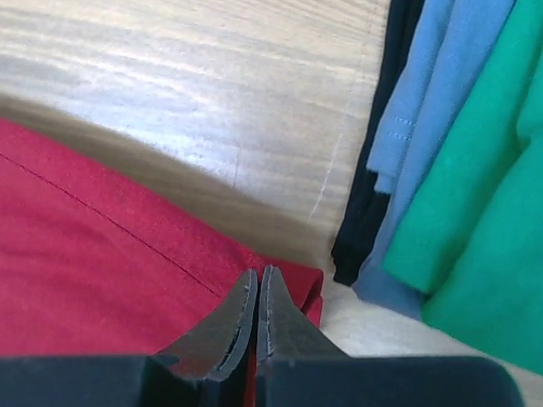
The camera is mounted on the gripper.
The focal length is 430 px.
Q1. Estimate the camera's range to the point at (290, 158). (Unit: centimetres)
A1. About 22.5 centimeters.

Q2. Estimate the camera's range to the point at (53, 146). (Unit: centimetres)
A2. About 20.7 centimeters.

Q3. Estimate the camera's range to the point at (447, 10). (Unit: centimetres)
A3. About 16.4 centimeters.

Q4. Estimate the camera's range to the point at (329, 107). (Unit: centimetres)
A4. About 22.2 centimeters.

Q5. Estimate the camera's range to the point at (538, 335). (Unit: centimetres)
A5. About 14.6 centimeters.

